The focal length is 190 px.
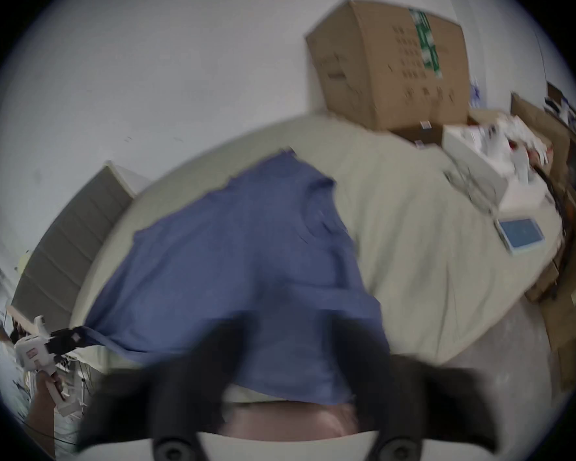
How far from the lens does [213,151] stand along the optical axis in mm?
956

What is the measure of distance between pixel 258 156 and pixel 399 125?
523 mm

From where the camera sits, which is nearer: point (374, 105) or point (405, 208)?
point (405, 208)

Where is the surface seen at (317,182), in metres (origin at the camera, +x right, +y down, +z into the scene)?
(0.065, -0.104, 0.390)

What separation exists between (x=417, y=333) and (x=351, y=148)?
0.481 meters

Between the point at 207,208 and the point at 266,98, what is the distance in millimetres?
828

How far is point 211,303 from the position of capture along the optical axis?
245mm

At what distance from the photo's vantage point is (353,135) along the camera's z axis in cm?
54.7

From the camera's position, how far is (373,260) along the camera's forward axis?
23.9cm

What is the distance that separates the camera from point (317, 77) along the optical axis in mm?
828

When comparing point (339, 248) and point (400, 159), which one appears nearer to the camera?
point (339, 248)

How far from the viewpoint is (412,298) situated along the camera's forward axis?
18.5 cm

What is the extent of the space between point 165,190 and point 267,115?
2.338 feet

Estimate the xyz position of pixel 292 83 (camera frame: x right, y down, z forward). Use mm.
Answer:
(30, -839, 847)

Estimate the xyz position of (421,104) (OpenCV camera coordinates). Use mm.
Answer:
(475, -452, 446)

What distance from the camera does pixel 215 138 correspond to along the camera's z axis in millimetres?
1003

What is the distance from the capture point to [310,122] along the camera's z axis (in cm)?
78.2

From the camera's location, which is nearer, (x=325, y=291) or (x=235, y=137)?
(x=325, y=291)

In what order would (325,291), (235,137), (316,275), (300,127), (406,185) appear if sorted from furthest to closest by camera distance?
(235,137) → (300,127) → (406,185) → (316,275) → (325,291)

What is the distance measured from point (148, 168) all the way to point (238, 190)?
42.33 inches

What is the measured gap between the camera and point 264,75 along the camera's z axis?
794 mm

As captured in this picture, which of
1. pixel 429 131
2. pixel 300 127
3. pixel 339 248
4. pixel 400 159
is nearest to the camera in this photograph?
pixel 339 248

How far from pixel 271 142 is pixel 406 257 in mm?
664
